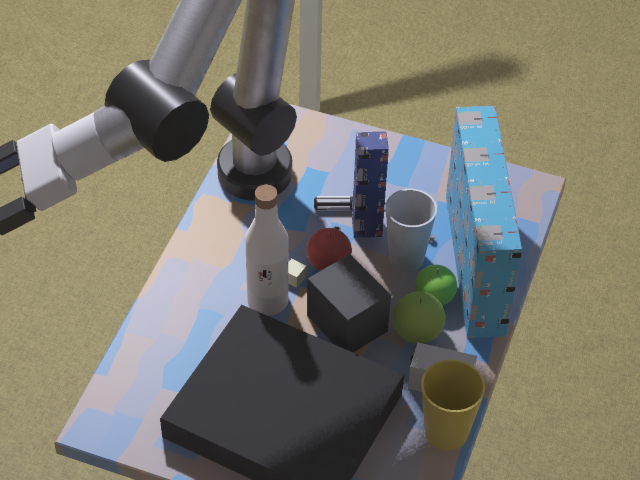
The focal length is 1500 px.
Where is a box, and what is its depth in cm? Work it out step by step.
Location: (482, 222)
Endpoints: (466, 107), (500, 336)
Apparent span = √((500 − 466)² + (336 − 107)²) = 232 px
True span ≈ 33.3 cm
Depth = focal length × true span ÷ apparent span = 1500 × 33.3 ÷ 232 = 215.3 cm
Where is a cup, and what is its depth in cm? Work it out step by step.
Location: (450, 393)
Endpoints: (453, 360), (453, 449)
Apparent span = 449 − 360 = 89 px
True span ≈ 12.4 cm
Depth = focal length × true span ÷ apparent span = 1500 × 12.4 ÷ 89 = 209.0 cm
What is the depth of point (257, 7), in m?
2.084
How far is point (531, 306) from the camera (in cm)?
334.6
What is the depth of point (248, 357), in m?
2.061
